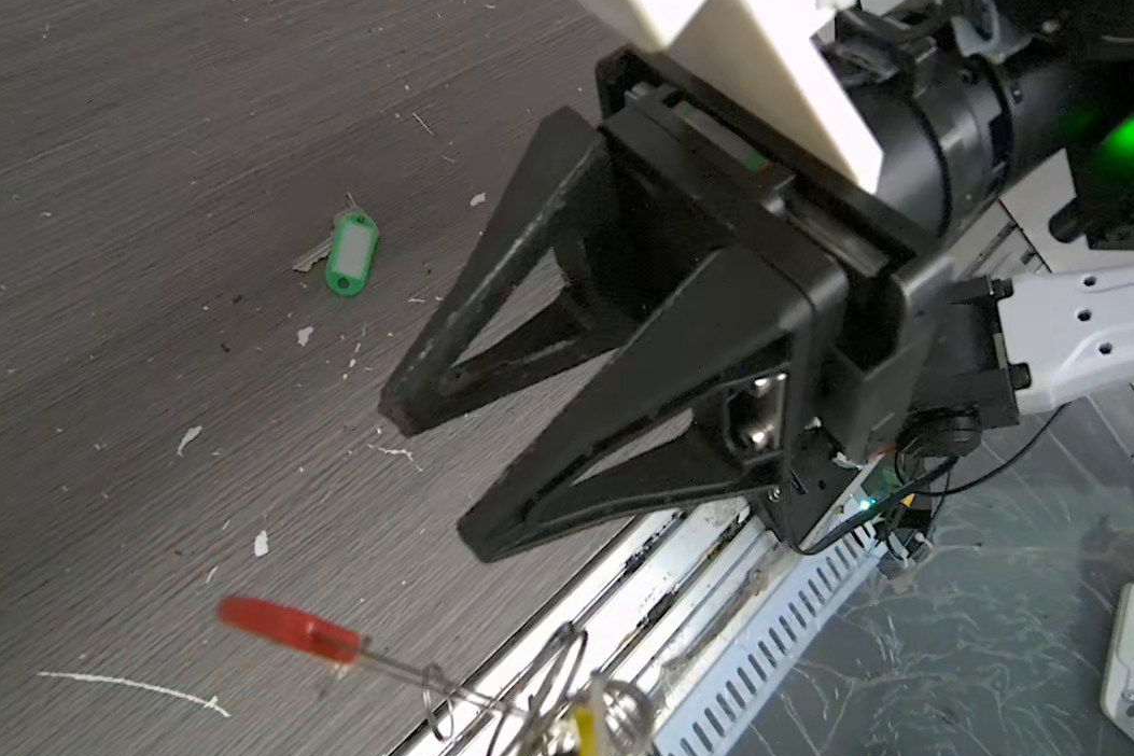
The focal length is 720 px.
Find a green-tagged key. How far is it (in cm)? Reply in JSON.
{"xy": [355, 235], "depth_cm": 41.7}
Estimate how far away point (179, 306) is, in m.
0.373
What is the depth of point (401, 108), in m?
0.458
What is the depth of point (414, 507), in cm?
39.2
